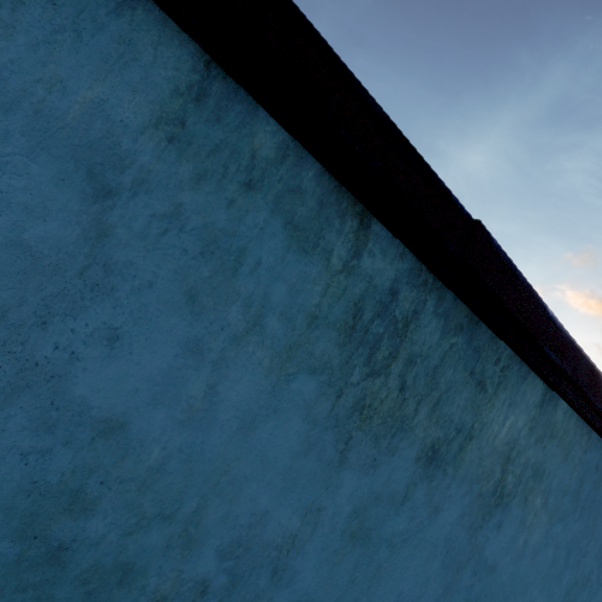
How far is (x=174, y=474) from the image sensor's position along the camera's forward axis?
146cm

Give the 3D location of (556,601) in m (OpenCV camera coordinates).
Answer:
(1.77, 2.09, 3.36)

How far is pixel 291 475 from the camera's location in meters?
1.75

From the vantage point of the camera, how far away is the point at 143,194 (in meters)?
1.23

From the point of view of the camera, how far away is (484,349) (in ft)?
7.52

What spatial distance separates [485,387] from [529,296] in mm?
504

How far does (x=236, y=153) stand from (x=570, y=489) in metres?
3.14

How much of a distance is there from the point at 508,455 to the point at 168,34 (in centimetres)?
260

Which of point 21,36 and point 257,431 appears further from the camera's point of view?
point 257,431

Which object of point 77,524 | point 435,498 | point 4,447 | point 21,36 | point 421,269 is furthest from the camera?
point 435,498

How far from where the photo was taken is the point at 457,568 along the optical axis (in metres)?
2.55

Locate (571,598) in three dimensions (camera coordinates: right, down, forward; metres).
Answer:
(1.96, 2.16, 3.51)

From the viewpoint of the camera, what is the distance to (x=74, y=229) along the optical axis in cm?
115

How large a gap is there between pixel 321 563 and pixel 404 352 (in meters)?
0.95

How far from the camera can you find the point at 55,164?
1096 mm

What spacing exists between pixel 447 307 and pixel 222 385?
43.6 inches

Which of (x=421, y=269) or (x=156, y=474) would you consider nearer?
(x=156, y=474)

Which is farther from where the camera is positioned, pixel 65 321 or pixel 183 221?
pixel 183 221

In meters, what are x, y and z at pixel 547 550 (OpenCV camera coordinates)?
(1.60, 1.62, 3.13)

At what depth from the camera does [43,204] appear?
3.60 feet

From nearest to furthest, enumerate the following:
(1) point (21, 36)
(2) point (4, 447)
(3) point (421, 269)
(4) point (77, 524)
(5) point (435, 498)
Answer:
(1) point (21, 36) → (2) point (4, 447) → (4) point (77, 524) → (3) point (421, 269) → (5) point (435, 498)

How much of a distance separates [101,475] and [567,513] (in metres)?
3.14

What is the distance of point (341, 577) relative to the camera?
2.03m
